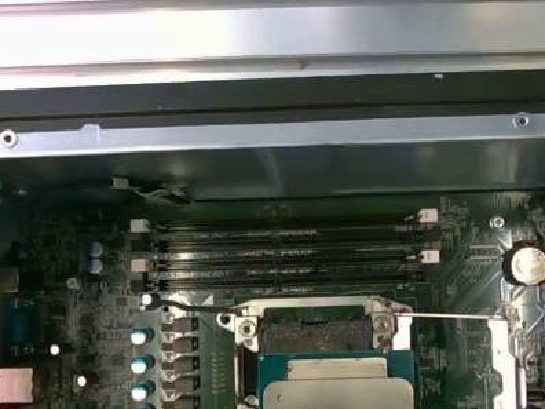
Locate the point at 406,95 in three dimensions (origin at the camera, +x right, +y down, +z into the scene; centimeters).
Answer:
(3.6, -2.9, 14.5)

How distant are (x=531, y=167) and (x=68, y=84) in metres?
0.262

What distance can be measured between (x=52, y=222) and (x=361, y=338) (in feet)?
0.582

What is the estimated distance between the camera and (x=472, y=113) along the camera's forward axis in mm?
143

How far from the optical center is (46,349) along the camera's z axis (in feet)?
0.960

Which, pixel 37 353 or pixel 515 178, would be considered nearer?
pixel 515 178

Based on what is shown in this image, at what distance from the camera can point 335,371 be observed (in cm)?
15.4

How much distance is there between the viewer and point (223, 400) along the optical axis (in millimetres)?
283

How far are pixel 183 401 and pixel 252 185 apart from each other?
0.382 feet

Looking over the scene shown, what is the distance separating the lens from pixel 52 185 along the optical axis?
24.6 cm

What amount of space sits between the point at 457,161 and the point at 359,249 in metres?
0.084

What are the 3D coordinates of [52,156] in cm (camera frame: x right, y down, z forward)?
(-5.9, -1.3, 15.2)

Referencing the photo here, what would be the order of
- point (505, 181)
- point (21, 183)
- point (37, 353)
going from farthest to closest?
point (37, 353)
point (505, 181)
point (21, 183)

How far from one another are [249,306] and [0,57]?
0.705 ft

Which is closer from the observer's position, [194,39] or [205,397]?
[205,397]

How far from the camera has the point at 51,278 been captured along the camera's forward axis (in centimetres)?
29.9

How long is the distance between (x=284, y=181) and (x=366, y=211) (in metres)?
0.056

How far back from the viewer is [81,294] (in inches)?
11.68

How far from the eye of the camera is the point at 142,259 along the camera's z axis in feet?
0.914

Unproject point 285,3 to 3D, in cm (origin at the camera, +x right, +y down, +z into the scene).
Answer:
(0.8, -12.0, 33.3)

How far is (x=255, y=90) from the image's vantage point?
0.148m

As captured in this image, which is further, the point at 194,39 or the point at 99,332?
the point at 194,39

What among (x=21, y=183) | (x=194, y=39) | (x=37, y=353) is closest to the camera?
(x=21, y=183)
